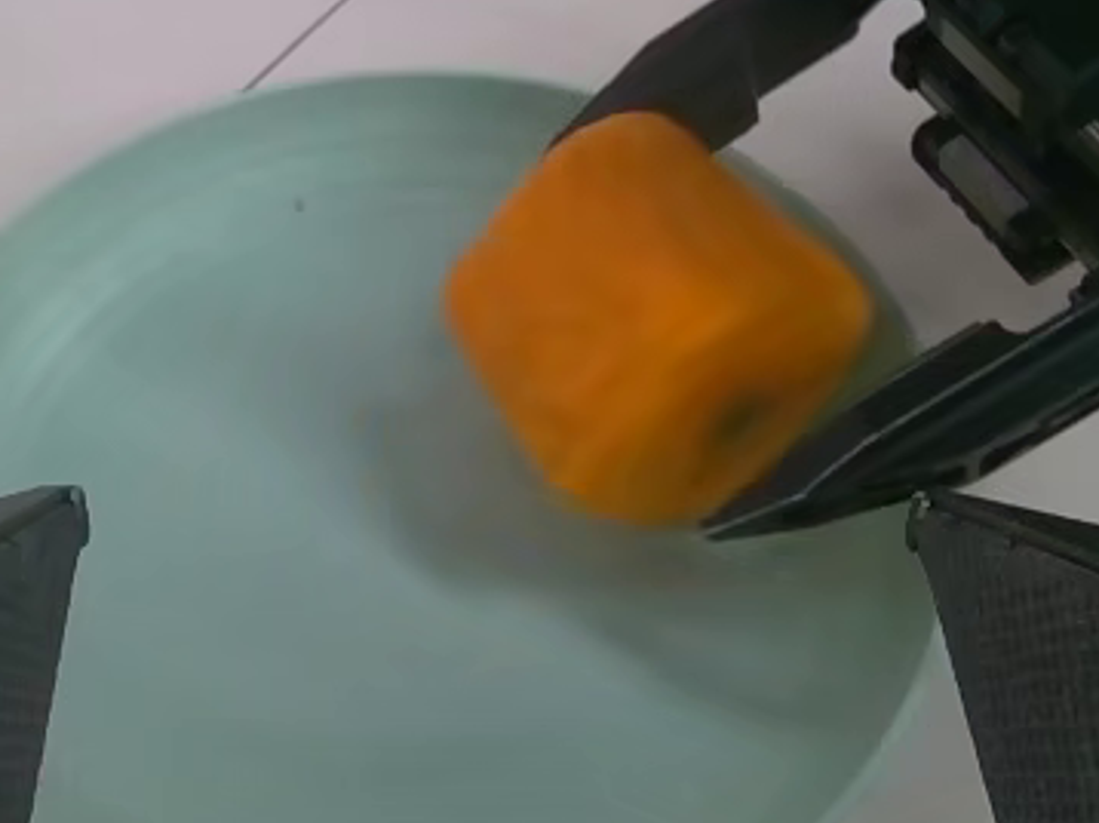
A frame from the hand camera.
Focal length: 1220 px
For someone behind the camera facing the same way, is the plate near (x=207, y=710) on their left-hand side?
yes

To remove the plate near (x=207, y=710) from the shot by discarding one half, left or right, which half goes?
left

